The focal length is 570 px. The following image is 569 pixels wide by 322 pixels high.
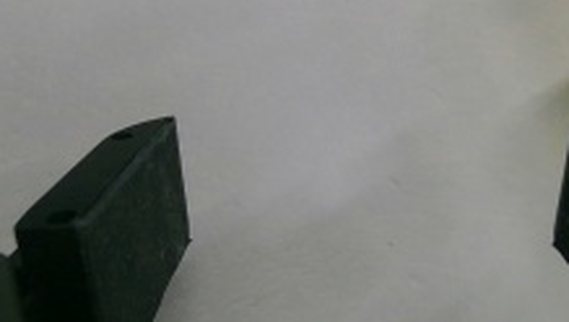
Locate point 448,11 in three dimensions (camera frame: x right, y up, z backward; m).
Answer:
(0.052, 0.047, -0.175)

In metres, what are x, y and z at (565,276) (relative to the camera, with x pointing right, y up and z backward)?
(0.071, -0.029, -0.135)

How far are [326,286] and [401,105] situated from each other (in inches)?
2.23

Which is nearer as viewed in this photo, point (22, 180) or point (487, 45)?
point (22, 180)

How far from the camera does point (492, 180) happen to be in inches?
5.73

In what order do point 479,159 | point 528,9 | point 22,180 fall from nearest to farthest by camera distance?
point 22,180, point 479,159, point 528,9

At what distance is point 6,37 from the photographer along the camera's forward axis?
0.136 meters

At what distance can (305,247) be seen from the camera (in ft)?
0.411

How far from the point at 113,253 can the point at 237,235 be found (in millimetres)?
50

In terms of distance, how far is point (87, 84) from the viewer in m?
0.134

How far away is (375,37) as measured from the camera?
0.533 feet

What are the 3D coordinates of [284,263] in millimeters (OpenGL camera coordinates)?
(0, -22, -123)

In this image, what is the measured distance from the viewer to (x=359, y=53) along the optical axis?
158 millimetres

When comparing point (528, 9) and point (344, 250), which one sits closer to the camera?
point (344, 250)

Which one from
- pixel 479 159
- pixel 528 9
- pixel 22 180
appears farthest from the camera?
pixel 528 9

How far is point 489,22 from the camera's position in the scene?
0.583ft

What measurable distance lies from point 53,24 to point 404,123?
9.0cm

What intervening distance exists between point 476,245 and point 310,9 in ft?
0.263

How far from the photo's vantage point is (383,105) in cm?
15.0

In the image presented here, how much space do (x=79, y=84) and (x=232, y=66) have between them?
3.6cm

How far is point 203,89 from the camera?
0.141 meters

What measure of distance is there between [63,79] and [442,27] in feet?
0.355
